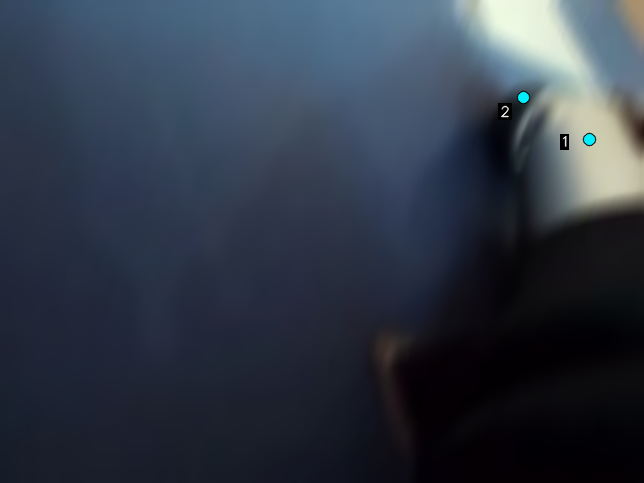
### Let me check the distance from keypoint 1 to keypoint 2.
Around 0.030 metres.

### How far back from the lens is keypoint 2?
Around 0.122 metres.

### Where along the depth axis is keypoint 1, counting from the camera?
Around 0.095 metres.

